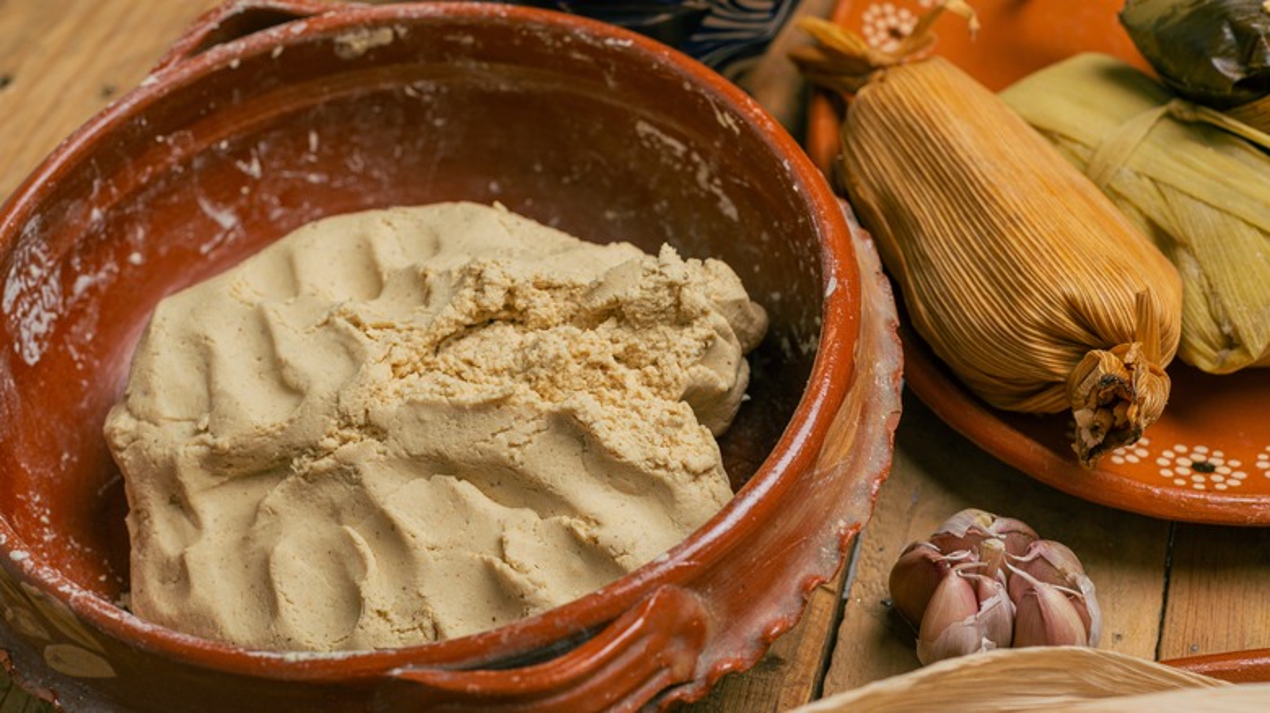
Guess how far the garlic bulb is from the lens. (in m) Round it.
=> Approximately 0.52 m
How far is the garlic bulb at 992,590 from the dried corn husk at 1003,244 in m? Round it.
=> Approximately 0.10 m
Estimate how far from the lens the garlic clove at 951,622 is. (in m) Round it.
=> Approximately 0.52 m
